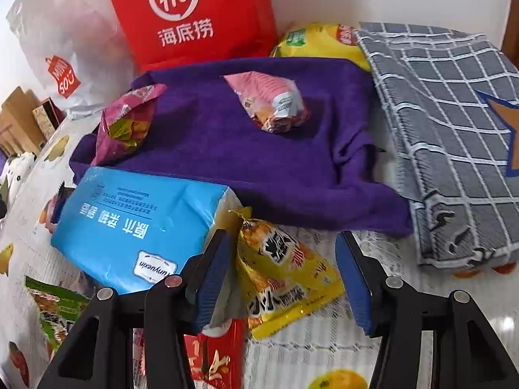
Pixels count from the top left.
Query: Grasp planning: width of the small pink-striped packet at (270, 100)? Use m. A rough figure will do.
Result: 0.05 m or so.
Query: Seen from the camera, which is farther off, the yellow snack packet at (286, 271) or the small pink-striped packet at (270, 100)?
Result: The farther one is the small pink-striped packet.
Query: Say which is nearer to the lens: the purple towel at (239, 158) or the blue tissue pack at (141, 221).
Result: I'd say the blue tissue pack.
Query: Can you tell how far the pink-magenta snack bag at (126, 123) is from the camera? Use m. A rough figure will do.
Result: 0.22 m or so.
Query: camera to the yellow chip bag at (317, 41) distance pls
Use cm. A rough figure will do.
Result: The camera is 30 cm from the yellow chip bag at (317, 41).
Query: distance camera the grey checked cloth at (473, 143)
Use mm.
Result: Somewhere near 178 mm.
